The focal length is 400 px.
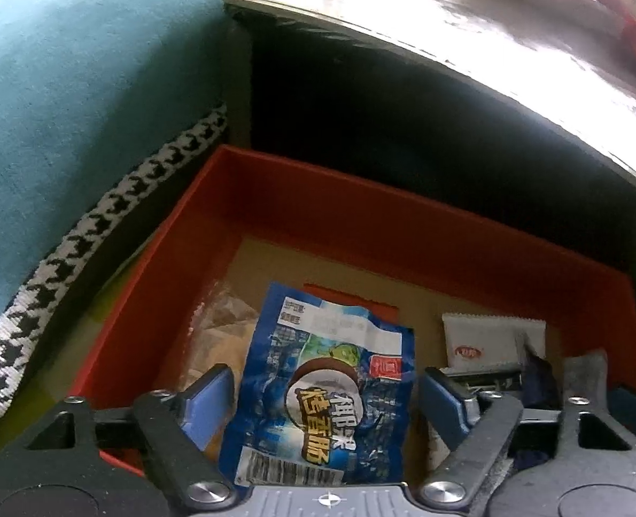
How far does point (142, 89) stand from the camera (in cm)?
18.7

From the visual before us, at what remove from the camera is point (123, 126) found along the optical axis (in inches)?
7.29

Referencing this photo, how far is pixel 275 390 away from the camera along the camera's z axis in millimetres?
130

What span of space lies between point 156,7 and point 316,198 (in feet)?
0.497

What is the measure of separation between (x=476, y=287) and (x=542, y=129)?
116 millimetres

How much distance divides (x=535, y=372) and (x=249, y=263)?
7.30 inches

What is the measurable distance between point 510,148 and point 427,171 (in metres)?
0.058

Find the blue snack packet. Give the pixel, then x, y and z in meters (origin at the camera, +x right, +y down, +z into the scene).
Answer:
[324,401], at (0.002, 0.048, 0.129)

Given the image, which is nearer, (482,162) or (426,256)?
(482,162)

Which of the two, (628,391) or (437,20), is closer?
(628,391)

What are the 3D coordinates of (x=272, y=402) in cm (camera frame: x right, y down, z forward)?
(-1.6, 4.9, 12.9)

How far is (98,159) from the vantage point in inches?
6.99

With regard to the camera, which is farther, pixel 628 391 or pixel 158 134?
pixel 158 134

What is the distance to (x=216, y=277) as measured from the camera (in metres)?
0.245

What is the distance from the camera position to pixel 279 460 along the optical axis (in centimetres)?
12.5

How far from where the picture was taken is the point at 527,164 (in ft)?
0.636

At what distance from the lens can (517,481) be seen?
0.058 metres

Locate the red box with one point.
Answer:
(276, 199)

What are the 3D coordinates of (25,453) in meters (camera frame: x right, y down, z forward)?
(-0.062, 0.039, 0.060)
